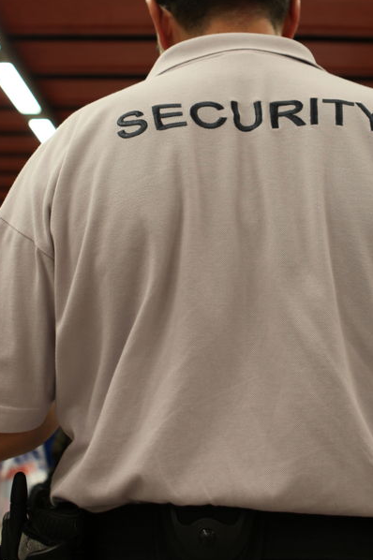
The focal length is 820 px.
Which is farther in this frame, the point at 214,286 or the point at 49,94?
the point at 49,94

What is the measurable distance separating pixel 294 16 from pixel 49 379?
69 centimetres

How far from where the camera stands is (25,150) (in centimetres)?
976

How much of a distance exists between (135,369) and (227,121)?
0.33 metres

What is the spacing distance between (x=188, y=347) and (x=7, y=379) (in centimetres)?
25

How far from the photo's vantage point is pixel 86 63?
6960mm

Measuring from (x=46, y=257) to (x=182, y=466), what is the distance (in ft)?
1.03

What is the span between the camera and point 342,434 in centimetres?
96

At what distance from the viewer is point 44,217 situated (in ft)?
3.54

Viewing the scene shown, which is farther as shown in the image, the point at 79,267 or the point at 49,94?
the point at 49,94

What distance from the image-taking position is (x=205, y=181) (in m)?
1.03

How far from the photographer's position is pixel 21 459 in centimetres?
517

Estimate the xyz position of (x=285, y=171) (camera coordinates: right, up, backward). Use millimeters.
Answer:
(124, 136, -1024)

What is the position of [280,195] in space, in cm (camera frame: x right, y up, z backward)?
(12, 10, -101)

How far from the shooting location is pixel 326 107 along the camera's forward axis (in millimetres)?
1067

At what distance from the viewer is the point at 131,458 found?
0.99m

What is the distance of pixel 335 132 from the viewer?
41.2 inches

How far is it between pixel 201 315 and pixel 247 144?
0.75 feet

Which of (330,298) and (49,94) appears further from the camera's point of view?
(49,94)

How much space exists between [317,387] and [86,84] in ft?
22.6

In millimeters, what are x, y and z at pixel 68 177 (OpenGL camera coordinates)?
(-154, 135, -1078)
